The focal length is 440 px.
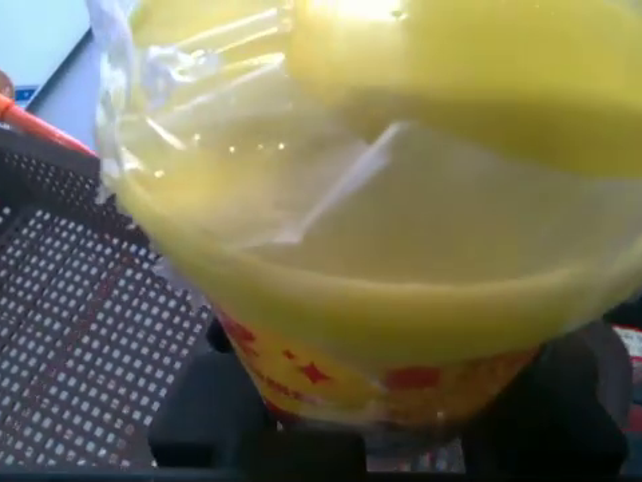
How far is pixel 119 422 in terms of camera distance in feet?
1.072

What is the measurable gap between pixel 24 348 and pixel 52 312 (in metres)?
0.035

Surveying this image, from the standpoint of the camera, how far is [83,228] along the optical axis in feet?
1.327

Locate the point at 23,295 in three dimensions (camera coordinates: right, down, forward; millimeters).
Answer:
(-261, 48, 380)

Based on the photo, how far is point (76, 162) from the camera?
0.356 metres

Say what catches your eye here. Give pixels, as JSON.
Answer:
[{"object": "basket mesh", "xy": [18, 307]}]

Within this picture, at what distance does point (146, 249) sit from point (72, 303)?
75mm

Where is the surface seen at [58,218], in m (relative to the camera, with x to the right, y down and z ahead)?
(-0.249, -0.021, 0.412)

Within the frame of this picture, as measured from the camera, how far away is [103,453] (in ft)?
1.039

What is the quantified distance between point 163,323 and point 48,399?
0.103 metres

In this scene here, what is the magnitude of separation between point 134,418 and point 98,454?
3.4cm

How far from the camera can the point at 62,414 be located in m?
0.332

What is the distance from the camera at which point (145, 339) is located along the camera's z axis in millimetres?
353

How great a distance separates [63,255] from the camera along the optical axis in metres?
0.395

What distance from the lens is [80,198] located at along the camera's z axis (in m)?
0.382
